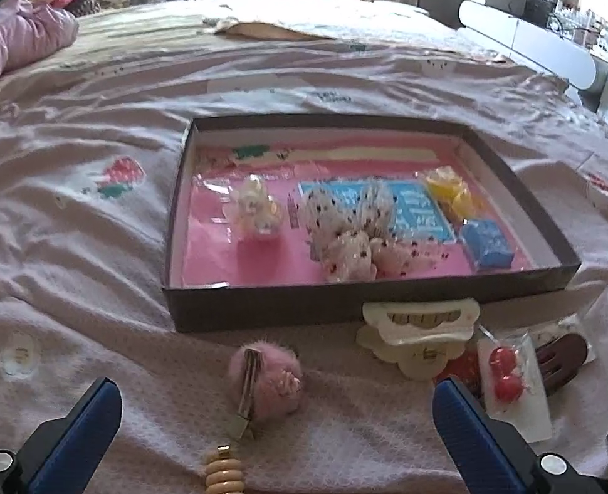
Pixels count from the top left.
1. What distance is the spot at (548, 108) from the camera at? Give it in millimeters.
Approximately 613 mm.
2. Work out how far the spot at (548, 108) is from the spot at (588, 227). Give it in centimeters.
Approximately 40.6 cm.
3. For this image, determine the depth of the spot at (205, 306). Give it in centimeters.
Approximately 20.8 cm.
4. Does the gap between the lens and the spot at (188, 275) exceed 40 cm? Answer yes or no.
No.
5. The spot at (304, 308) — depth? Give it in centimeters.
Approximately 21.9 cm.
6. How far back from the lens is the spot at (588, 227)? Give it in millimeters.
Approximately 340 mm.
